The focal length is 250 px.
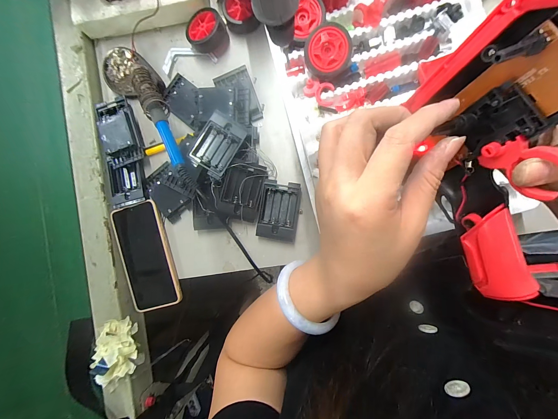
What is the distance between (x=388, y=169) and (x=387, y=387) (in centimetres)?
15.4

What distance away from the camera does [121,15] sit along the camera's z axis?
36.4 centimetres

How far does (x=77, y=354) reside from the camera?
15.86 inches

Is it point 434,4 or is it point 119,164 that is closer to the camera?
point 434,4

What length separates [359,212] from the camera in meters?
0.139

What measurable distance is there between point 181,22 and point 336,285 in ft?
1.415

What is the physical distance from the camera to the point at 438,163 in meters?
0.151

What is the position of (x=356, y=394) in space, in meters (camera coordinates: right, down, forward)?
(0.054, 0.129, 0.176)

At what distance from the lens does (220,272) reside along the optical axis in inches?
15.08

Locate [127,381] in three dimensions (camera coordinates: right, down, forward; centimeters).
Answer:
(-23.2, 26.3, 38.4)

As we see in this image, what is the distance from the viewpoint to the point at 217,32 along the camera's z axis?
0.359 metres

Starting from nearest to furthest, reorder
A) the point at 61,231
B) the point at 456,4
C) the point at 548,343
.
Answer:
the point at 548,343 → the point at 456,4 → the point at 61,231

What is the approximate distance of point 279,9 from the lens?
0.569 feet

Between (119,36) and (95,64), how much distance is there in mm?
59

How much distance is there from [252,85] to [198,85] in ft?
0.279

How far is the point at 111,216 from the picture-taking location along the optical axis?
0.391 meters

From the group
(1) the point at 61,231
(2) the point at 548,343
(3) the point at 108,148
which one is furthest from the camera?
(1) the point at 61,231

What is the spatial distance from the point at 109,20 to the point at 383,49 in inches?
15.50

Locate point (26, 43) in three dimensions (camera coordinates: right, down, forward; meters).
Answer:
(-0.701, -0.460, 0.696)

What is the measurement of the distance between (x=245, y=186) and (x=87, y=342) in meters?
0.367

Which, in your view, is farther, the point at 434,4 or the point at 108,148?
the point at 108,148

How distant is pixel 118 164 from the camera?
1.278 ft
